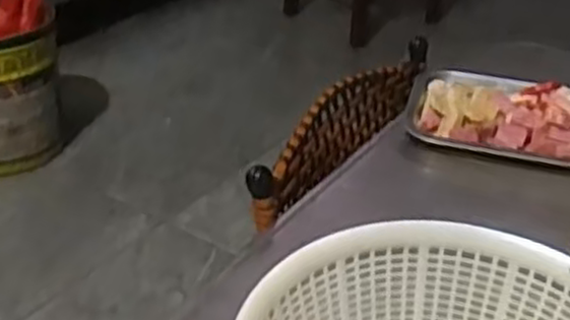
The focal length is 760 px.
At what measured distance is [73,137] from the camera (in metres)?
1.843

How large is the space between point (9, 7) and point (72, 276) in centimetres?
66.2

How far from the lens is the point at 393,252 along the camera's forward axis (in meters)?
0.503

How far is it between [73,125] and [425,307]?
1464mm

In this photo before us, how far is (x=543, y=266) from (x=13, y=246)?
1222 mm

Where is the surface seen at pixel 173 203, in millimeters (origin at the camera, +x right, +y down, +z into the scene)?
(-243, 95, 1674)

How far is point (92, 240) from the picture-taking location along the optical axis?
4.932ft

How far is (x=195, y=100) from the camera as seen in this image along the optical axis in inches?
81.59

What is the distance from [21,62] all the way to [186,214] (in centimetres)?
46.2

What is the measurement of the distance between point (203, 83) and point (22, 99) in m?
0.627

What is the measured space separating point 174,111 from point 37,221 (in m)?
0.555

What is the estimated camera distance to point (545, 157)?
2.468 feet

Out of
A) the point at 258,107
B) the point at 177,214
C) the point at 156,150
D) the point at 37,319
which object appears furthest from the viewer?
the point at 258,107

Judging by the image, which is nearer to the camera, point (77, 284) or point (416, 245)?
point (416, 245)

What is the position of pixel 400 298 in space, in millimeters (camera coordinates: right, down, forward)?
(78, 93, 516)

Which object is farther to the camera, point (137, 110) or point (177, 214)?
point (137, 110)

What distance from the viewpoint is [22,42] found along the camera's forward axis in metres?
1.581

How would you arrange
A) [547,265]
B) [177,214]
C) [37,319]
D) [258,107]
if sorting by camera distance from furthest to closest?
[258,107] > [177,214] > [37,319] > [547,265]

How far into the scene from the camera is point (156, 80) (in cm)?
216.0

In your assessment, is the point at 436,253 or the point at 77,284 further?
the point at 77,284

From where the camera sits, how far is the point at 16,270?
55.70 inches

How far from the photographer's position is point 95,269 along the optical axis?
1.422 metres

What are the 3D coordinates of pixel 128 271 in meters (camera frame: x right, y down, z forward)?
(-0.286, 0.204, 1.409)
